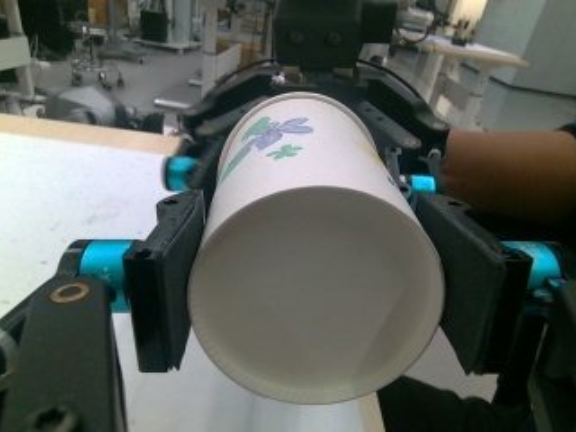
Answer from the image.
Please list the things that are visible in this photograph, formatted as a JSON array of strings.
["paper cup", "black gripper fingers", "teal cylindrical joints", "person's arm", "white table", "rolling stool", "background desk"]
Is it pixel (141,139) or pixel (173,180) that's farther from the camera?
Pixel (141,139).
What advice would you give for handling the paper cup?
It should be gripped gently by its sides so that its thin wall is not crushed.
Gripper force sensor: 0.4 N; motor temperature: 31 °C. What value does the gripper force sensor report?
0.4 N
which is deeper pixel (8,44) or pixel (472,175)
Pixel (8,44).
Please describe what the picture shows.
A white paper cup with a floral design is held sideways between two black padded gripper fingers above a white table, with a person's arm and a workspace in the background.
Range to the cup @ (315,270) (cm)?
7.5 centimeters.
